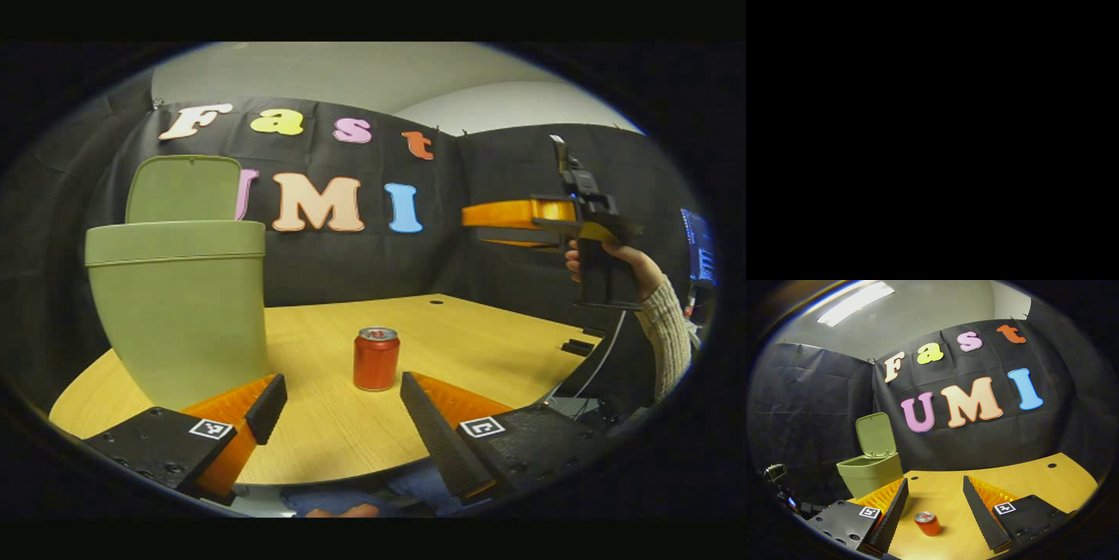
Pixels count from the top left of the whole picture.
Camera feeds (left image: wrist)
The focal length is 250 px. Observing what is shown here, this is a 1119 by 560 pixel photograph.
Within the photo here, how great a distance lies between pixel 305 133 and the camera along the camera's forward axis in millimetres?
796

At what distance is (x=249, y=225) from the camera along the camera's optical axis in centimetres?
20.5

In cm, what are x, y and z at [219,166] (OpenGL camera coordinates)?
(-26.2, 23.1, -32.3)

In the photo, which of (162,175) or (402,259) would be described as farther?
(402,259)

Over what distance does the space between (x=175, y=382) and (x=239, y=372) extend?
8.1 centimetres

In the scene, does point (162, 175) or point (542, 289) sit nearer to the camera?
point (162, 175)

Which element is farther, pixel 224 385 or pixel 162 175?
pixel 162 175

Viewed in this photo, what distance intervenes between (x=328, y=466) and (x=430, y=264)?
0.986 m

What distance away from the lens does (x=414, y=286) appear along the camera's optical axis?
1.049 metres

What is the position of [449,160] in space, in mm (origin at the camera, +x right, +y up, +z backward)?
(408, 685, -1068)

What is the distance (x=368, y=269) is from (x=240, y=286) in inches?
29.78

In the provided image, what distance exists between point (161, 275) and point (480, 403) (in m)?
0.260

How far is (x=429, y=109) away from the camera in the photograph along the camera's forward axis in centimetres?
160.4

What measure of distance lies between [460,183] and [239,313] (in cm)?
121.9

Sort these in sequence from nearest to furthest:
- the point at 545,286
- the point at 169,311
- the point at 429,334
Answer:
the point at 169,311 → the point at 429,334 → the point at 545,286

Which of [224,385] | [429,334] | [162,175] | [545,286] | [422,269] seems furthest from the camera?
[422,269]

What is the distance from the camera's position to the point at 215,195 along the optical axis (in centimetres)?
33.1

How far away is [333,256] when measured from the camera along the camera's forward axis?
89.2cm

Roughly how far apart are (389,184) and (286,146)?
0.460 m

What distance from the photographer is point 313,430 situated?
0.227 metres

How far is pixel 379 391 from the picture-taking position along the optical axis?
321 mm

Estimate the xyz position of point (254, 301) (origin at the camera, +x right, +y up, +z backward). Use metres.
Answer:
(-0.123, -0.025, -0.230)

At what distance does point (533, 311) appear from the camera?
0.843m
